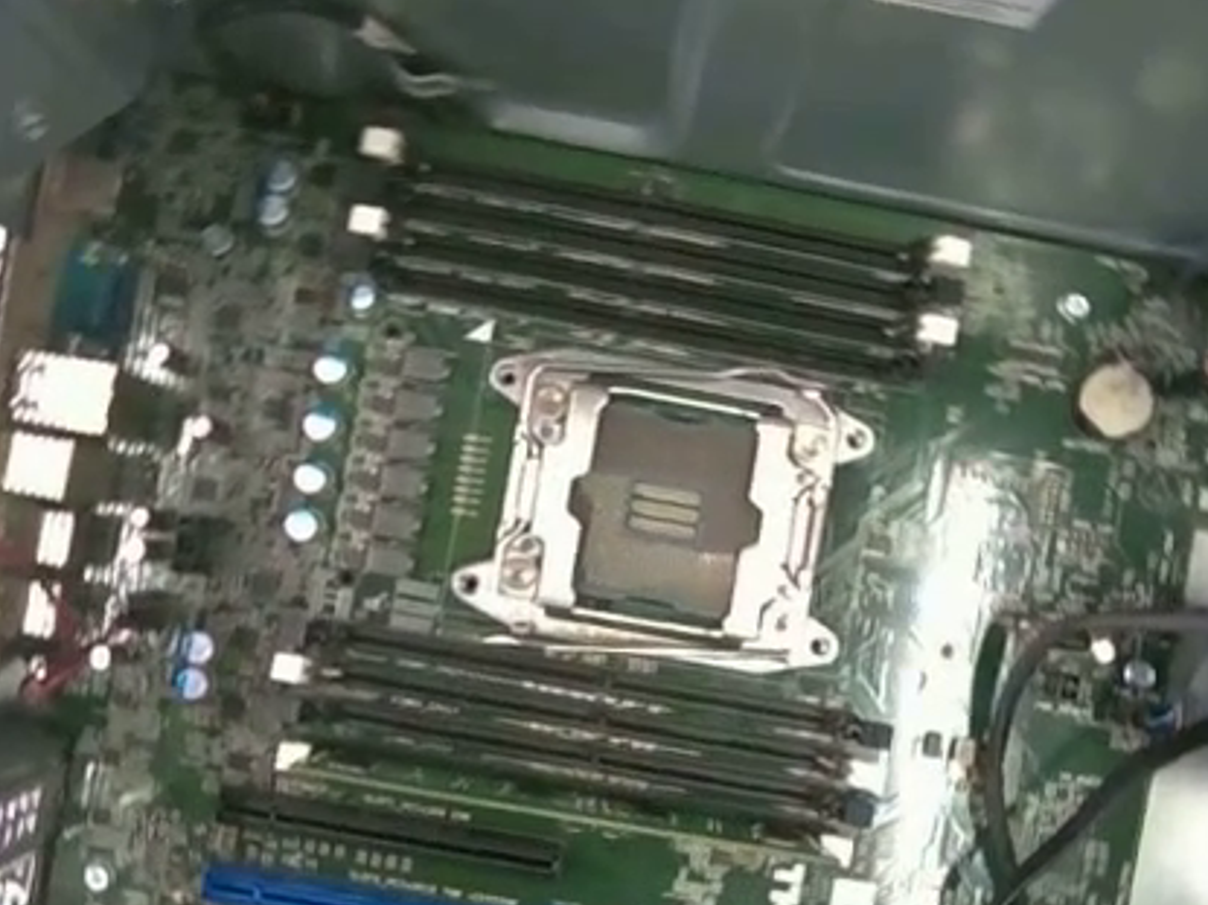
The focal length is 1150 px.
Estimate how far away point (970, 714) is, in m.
0.314
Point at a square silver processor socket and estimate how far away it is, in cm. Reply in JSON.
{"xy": [662, 528], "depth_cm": 30.9}
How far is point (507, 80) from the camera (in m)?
0.284
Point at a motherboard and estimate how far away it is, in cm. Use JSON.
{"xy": [577, 513], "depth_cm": 30.8}
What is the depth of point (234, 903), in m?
0.302
